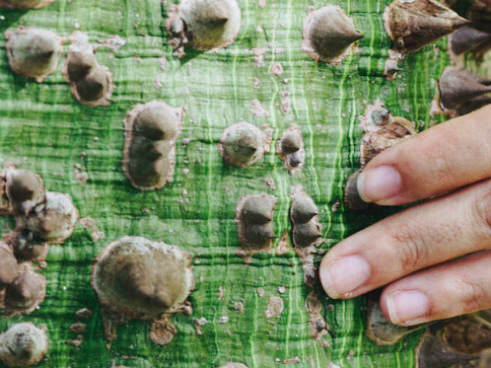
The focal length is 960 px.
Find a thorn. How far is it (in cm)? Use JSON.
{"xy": [419, 23], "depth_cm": 25.0}
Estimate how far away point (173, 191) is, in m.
0.224
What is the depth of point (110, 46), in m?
0.220
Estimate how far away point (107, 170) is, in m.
0.220
